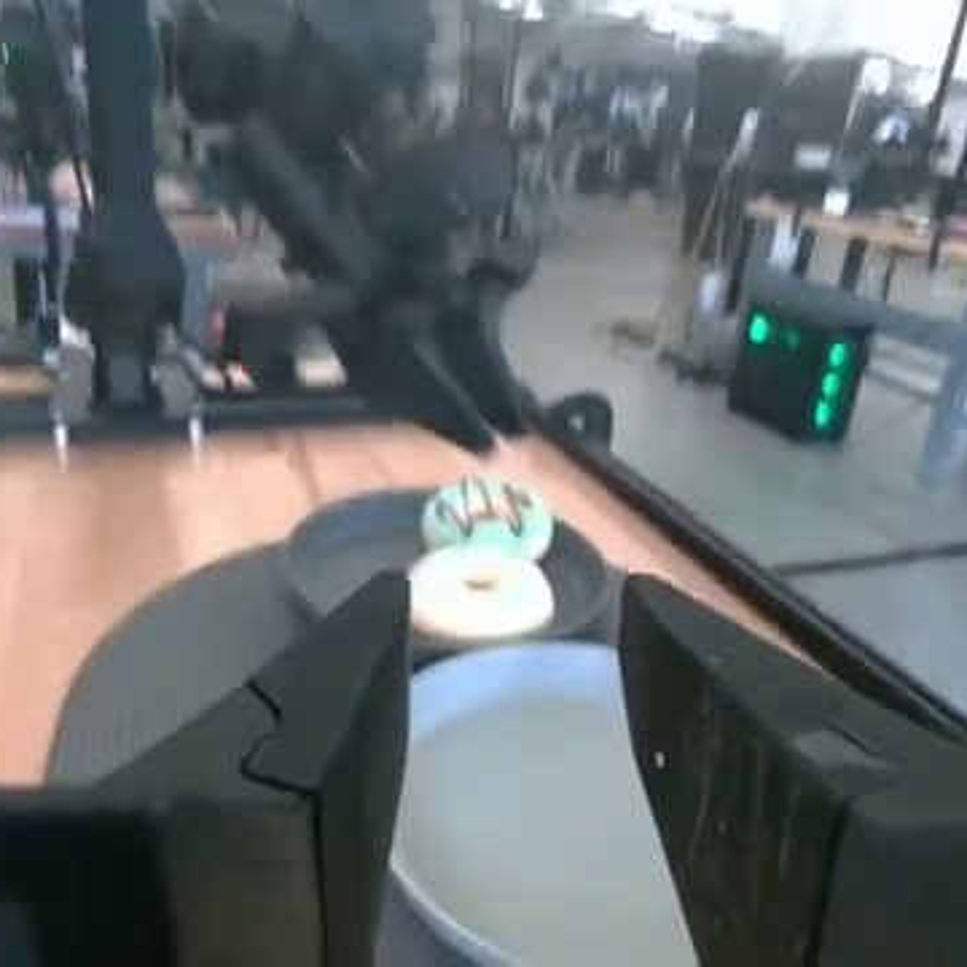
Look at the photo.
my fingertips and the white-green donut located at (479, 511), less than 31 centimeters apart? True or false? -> False.
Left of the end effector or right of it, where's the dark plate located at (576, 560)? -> right
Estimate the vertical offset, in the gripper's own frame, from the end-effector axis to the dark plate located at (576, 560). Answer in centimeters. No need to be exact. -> down: 18
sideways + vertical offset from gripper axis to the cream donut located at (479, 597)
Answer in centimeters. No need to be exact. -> right: 1 and down: 17
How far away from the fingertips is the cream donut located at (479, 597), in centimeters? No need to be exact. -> 36
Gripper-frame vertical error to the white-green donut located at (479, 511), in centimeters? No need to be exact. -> down: 16
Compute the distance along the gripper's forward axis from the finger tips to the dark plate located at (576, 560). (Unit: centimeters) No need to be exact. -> 40
